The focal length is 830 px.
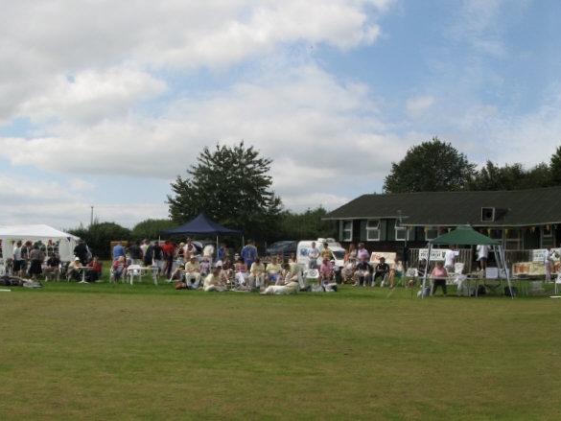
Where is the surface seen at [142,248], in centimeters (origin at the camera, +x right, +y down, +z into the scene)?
(-557, 156, 3436)

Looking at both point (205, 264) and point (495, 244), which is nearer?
point (495, 244)

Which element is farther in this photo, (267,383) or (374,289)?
(374,289)

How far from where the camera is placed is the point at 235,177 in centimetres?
6485

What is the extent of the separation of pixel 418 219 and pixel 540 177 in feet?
77.3

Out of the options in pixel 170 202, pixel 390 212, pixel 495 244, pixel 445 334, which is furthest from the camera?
pixel 170 202

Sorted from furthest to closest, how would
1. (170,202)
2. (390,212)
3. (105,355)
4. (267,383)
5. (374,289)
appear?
(170,202) → (390,212) → (374,289) → (105,355) → (267,383)

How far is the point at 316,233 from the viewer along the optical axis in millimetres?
66977

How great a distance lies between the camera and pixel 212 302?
810 inches

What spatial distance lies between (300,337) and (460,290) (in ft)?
38.4

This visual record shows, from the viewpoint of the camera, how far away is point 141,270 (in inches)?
1279

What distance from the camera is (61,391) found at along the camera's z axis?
28.9 feet

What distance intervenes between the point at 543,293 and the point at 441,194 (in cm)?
2493

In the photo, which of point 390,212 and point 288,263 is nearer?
point 288,263

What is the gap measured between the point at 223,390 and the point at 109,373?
1665mm

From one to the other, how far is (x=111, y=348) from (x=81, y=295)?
37.4ft

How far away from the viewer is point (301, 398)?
8.56 metres

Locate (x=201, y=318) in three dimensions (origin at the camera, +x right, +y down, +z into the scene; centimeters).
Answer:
(-149, 206, 1606)

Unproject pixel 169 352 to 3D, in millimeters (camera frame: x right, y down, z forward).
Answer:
(-1502, 1925, 11466)

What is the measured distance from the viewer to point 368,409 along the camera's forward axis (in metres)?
8.10

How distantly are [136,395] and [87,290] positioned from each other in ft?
57.8

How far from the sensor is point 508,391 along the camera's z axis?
28.8ft

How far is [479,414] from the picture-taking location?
7.80 metres
